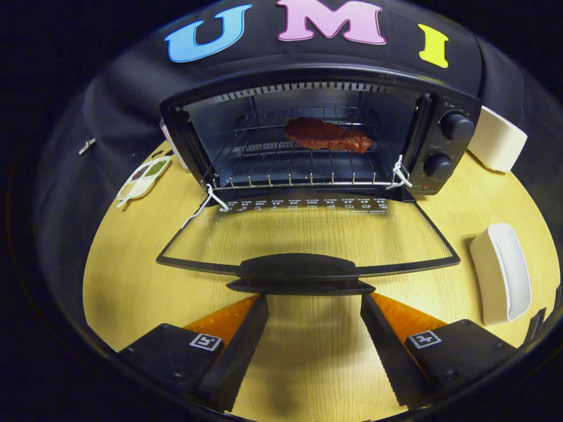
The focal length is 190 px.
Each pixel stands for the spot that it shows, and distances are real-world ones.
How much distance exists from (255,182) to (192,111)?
0.13m

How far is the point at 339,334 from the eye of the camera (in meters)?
0.14

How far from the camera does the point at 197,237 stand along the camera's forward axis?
0.25 meters

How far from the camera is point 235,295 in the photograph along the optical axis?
0.19 meters

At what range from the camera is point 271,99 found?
1.100 feet

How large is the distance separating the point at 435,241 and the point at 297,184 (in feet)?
0.66

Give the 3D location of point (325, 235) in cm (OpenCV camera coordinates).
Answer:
(5.1, 3.3, 21.9)

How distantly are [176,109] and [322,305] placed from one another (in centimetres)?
27.2

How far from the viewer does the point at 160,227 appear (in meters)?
0.28

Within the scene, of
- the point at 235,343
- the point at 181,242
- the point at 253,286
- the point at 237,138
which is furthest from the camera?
the point at 237,138

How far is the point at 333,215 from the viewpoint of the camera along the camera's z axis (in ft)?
0.77

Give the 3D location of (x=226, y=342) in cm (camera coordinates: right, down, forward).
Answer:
(-3.2, 7.6, 7.4)

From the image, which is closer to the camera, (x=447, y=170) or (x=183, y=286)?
(x=447, y=170)

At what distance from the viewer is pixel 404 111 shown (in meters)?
0.15

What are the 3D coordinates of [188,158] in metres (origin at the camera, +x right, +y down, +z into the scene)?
(-0.113, -0.071, 0.202)

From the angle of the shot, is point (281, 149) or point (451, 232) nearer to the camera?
point (451, 232)

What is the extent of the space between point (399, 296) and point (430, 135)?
19.6cm

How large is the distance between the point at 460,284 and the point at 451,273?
0.02m

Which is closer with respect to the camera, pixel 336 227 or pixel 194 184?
pixel 336 227

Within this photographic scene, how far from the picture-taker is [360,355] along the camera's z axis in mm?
122

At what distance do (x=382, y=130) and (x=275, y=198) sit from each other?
0.20 metres

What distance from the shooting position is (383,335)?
7.3cm

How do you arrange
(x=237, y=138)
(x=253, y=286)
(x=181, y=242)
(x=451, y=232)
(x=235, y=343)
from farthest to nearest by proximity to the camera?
(x=237, y=138) > (x=181, y=242) > (x=451, y=232) > (x=253, y=286) > (x=235, y=343)
